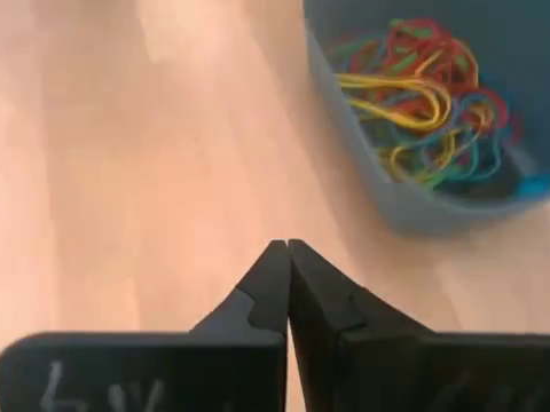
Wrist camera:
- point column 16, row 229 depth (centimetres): 25
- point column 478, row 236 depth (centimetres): 26
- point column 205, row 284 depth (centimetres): 24
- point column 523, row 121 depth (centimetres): 28
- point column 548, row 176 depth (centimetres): 26
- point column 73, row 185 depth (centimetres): 26
